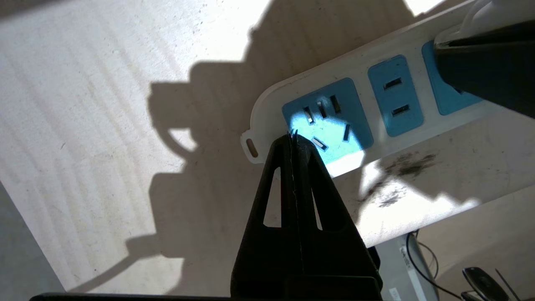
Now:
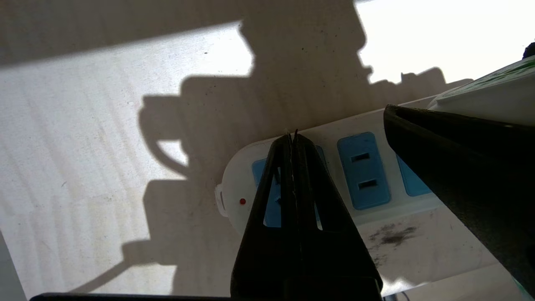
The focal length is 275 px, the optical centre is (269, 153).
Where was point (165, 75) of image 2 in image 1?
[147, 16]
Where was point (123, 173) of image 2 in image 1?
[120, 128]
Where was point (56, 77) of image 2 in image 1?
[34, 32]
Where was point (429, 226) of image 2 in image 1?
[449, 152]
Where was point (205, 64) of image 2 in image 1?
out of view
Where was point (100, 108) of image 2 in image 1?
[85, 60]
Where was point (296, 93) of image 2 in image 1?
[290, 20]
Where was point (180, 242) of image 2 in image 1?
[189, 193]
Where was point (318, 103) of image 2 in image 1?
[315, 28]
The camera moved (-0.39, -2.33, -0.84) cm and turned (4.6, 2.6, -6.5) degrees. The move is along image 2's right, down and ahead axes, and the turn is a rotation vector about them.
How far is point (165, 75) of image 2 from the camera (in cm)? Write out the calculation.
Match in image 1: (147, 16)
Lens distortion: small
With the camera's turn undone = (147, 16) rotated by (-4.6, -2.6, 6.5) degrees = (152, 27)
Shift in y = 27 - 75 = -48 px
Pixels from centre = 27 - 153 = -126 px
Depth = (focal length · move down - pixels from centre · move ahead) / shift = (275 · (-2.33) - (-126) · (-0.84)) / (-48) = (-640.75 - 105.84) / (-48) = -746.59 / (-48) = 15.6 cm
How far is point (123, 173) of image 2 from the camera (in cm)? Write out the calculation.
Match in image 1: (120, 128)
Lens distortion: small
With the camera's turn undone = (120, 128) rotated by (-4.6, -2.6, 6.5) degrees = (107, 132)
Shift in y = 132 - 173 = -41 px
Pixels from centre = 132 - 153 = -21 px
Depth = (focal length · move down - pixels from centre · move ahead) / shift = (275 · (-2.33) - (-21) · (-0.84)) / (-41) = (-640.75 - 17.64) / (-41) = -658.39 / (-41) = 16.1 cm
